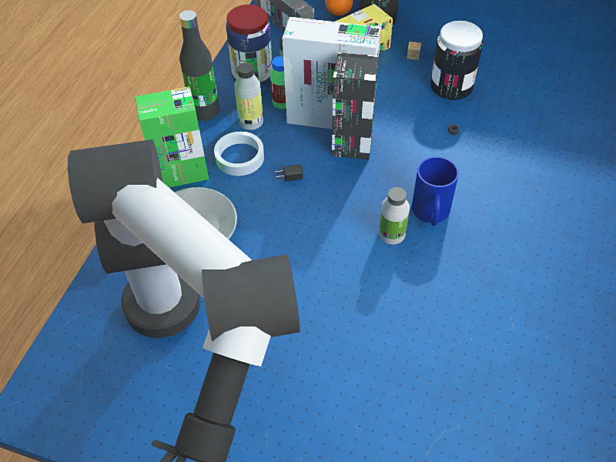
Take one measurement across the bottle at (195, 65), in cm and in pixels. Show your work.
True span ≈ 5.9 cm
Endpoints: (181, 68), (212, 62)
Span in the image = √((212 - 181)² + (68 - 62)²) = 32 px
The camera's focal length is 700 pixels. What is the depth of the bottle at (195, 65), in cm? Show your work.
Distance = focal length · true span / span in the image = 700 · 5.9 / 32 = 129.1 cm
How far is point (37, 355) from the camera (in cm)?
111.3
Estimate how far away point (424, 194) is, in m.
1.207
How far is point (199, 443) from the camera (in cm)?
78.2
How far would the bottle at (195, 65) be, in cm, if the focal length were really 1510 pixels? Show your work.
Distance = focal length · true span / span in the image = 1510 · 5.9 / 32 = 278.4 cm
